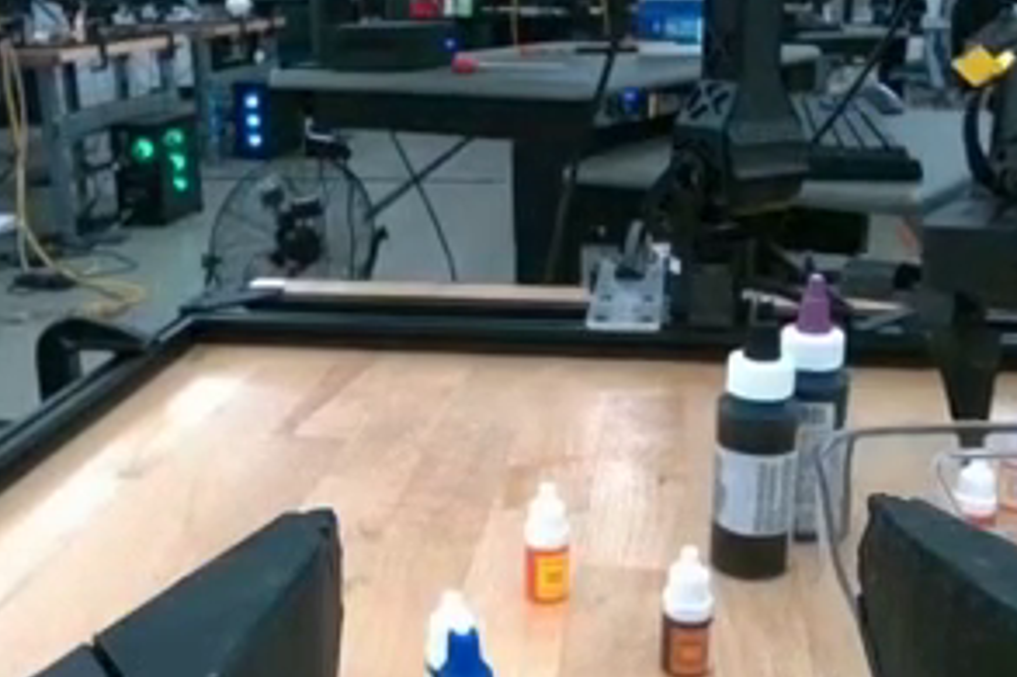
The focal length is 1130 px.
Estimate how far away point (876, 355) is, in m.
0.721
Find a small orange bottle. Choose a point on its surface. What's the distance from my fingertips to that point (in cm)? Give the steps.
Where the fingertips would meet: pixel (593, 532), depth ≈ 11.0 cm
Small orange bottle: pixel (543, 515), depth ≈ 46.6 cm
Forward = object depth - fingertip depth = 46.6 - 11.0 = 35.6 cm
Right of the fingertips ≈ 1.2 cm
Down from the fingertips ≈ 5.5 cm
Distance = sqrt(forward^2 + right^2 + down^2) = sqrt(35.6^2 + 1.2^2 + 5.5^2) = 36.0 cm
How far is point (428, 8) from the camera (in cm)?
134.5
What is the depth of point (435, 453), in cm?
60.3
